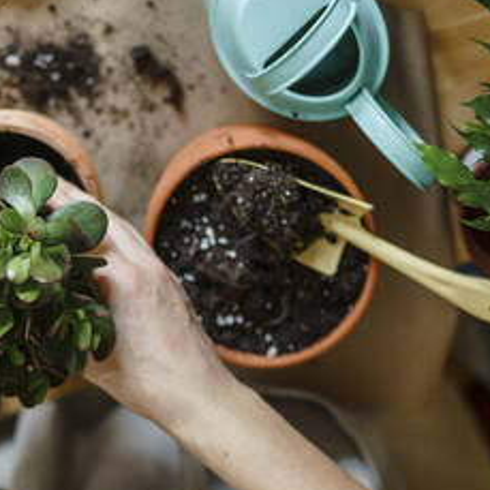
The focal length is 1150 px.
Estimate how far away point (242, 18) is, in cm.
75.9
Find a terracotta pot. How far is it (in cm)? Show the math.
Position in the image: (279, 144)
Edge pixels: (215, 131), (328, 349)
Span in the image = √((328 − 215)² + (349 − 131)²) = 246 px
Real span ≈ 17.0 cm
Distance = focal length × real span / span in the image = 1150 × 17.0 / 246 = 79.5 cm
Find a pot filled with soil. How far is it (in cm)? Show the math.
Position in the image: (257, 245)
Edge pixels: (204, 135), (313, 358)
Span in the image = √((313 − 204)² + (358 − 135)²) = 248 px
Real span ≈ 17.7 cm
Distance = focal length × real span / span in the image = 1150 × 17.7 / 248 = 82.1 cm
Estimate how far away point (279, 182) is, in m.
0.773
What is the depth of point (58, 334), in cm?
66.7
